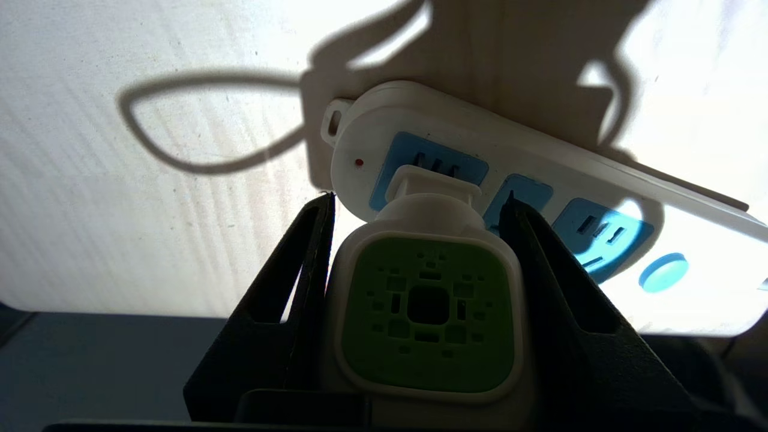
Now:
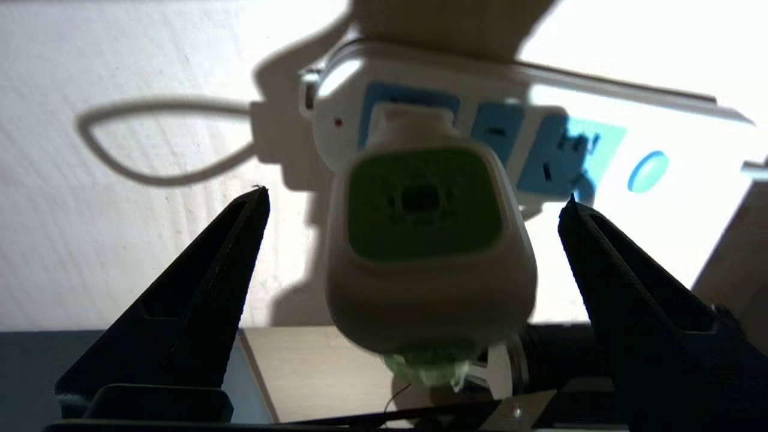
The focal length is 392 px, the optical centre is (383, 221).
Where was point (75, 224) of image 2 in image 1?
[93, 215]
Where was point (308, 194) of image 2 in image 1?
hidden
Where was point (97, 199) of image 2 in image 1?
[110, 191]
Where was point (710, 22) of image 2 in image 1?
out of view
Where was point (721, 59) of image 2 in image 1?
out of view
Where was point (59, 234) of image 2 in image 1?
[80, 224]
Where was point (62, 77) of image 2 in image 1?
[59, 65]
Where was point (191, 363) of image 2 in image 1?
on the gripper
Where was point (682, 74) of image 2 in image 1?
out of view
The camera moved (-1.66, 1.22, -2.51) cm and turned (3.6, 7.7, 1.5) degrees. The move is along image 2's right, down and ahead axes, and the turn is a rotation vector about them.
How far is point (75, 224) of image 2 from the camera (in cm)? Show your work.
Match in image 1: (93, 215)
Lens distortion: small
Without the rotation = (93, 215) rotated by (-3.6, -7.7, -1.5) degrees = (2, 250)
Disparity in x = 2 - 75 = -73 px
Pixels from centre = 2 - 383 = -381 px
Depth = (focal length * move right - pixels from centre * move ahead) / disparity = (392 * (-1.66) - (-381) * (-2.51)) / (-73) = (-650.72 - 956.31) / (-73) = -1607.03 / (-73) = 22.0 cm
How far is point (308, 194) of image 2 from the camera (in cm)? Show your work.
Match in image 1: hidden, so can't triangulate
Estimated depth ≈ 21.5 cm
